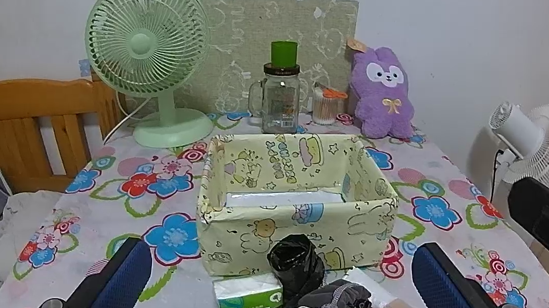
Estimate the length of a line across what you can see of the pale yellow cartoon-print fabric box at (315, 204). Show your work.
Physical size ≈ 18.9 cm
Edges: (197, 205), (397, 204)
Size in the image = √((397 − 197)² + (205 − 204)²) = 200 px
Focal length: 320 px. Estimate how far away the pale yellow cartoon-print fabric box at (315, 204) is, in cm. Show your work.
Distance = focal length × physical size / size in the image = 320 × 18.9 / 200 = 30.2 cm
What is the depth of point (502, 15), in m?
0.68
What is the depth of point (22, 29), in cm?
58.3
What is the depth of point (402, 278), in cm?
32.0
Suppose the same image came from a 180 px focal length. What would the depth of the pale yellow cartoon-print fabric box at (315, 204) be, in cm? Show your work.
Distance = focal length × physical size / size in the image = 180 × 18.9 / 200 = 17.0 cm
